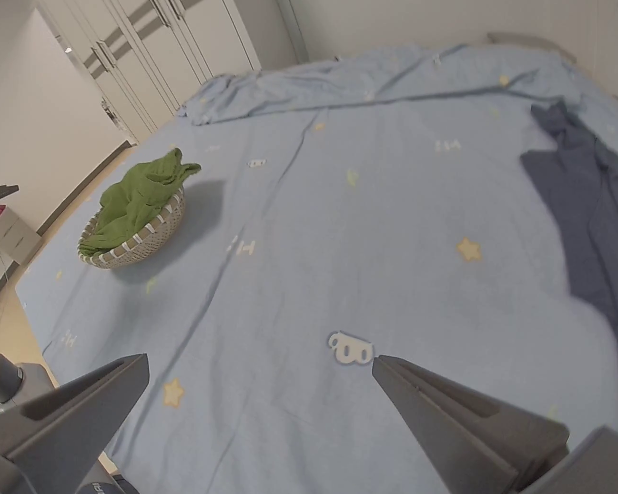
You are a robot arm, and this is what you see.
- depth of the point at (207,31): 96.8 cm
- farther from lens, the point at (450,124) or the point at (379,192): the point at (450,124)
- distance camera to the point at (370,250): 34.3 cm
- camera-to-point at (381,283) distance: 31.0 cm
- the point at (364,279) range from camera: 31.8 cm
- distance camera to the point at (428,416): 6.3 cm
